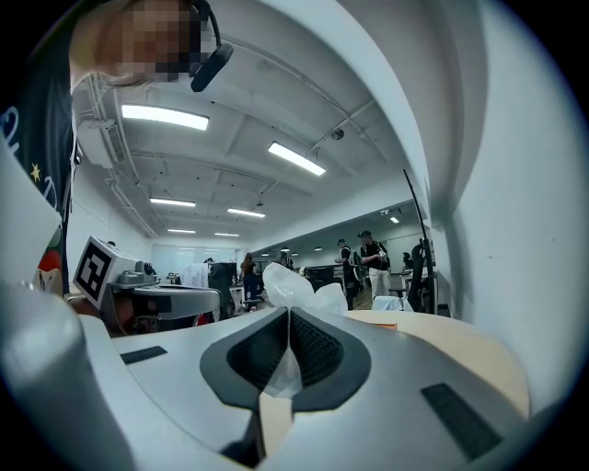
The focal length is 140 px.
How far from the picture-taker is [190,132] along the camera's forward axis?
70.54 inches

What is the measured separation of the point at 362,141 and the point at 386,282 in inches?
106.77

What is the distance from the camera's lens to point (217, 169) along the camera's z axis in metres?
2.940

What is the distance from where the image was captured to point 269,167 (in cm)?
310.5

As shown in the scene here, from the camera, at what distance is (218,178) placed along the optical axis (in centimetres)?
340.5

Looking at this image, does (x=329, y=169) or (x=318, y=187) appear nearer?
(x=329, y=169)

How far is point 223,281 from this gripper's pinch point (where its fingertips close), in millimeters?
1811

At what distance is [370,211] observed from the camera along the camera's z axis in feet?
9.658

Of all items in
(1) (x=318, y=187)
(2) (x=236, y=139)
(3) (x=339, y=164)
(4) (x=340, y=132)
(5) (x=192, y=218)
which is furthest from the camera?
(5) (x=192, y=218)

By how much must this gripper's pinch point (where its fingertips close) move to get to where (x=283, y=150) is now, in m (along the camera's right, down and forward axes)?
(-0.129, -1.404, 1.841)

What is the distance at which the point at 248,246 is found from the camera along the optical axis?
6121 mm

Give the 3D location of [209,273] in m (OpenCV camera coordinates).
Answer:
(-0.993, 0.437, 1.481)

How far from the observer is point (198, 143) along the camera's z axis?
6.820ft

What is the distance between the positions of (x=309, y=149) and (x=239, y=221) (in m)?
5.014

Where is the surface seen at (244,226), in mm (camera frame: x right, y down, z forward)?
(-2271, -485, 6295)

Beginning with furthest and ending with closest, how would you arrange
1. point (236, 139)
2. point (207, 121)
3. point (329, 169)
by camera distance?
point (329, 169) > point (236, 139) > point (207, 121)

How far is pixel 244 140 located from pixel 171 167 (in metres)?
2.202

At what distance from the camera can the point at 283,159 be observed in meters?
2.880

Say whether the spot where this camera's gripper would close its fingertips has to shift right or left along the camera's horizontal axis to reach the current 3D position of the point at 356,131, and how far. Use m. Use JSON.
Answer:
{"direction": "right", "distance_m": 1.140}

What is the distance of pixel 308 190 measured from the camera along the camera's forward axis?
165.21 inches

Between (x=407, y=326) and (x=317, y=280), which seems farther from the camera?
(x=317, y=280)

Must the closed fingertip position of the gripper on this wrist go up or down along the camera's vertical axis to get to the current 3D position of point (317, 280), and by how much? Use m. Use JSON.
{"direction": "down", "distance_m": 0.479}

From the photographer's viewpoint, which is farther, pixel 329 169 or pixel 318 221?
pixel 318 221

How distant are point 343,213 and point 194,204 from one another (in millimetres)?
4006

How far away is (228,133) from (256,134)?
508 mm

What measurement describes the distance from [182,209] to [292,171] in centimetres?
479.2

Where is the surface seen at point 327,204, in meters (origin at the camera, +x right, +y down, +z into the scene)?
(1.014, -0.954, 3.946)
